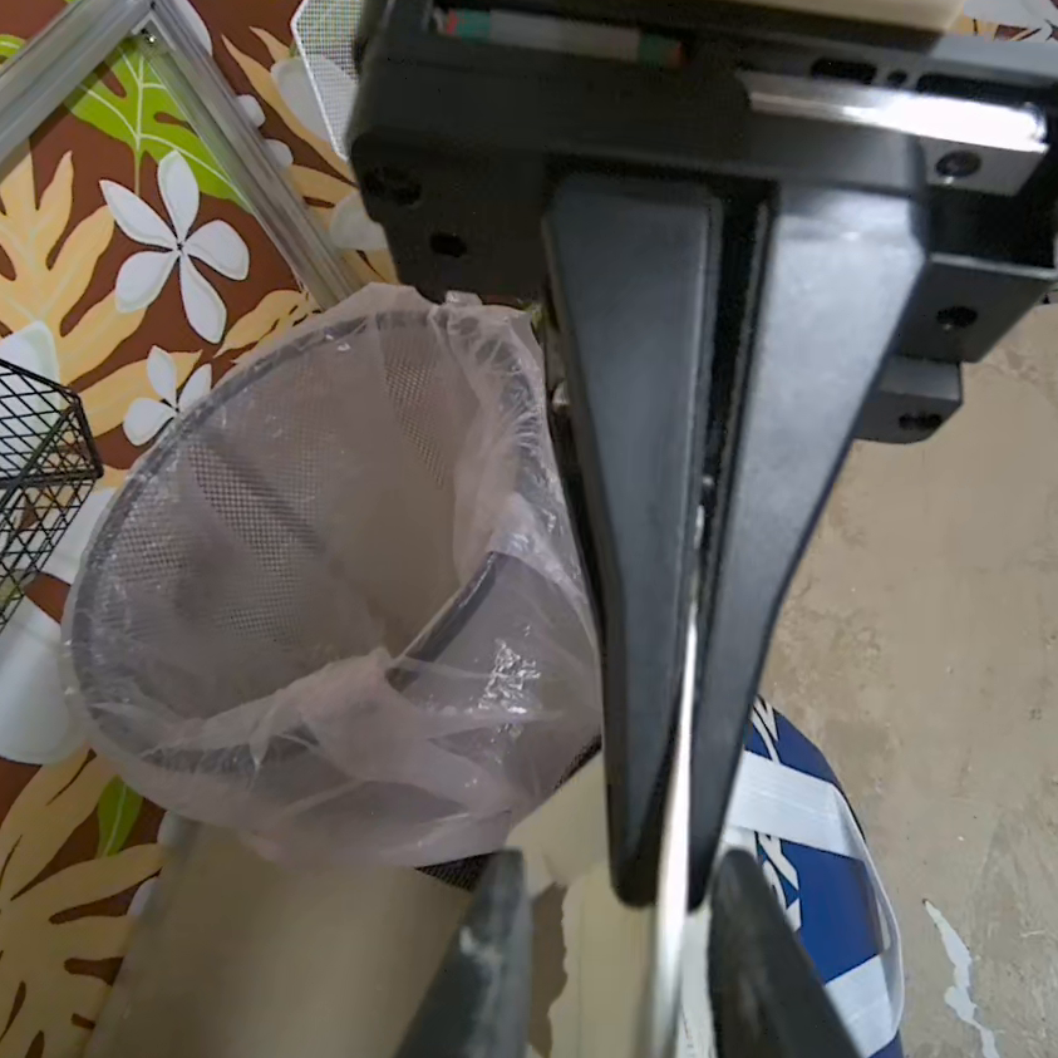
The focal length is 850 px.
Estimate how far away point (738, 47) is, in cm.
10.6
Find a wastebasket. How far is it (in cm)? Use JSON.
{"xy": [325, 624], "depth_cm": 53.2}
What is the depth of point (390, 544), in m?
0.55
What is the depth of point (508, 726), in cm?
33.5
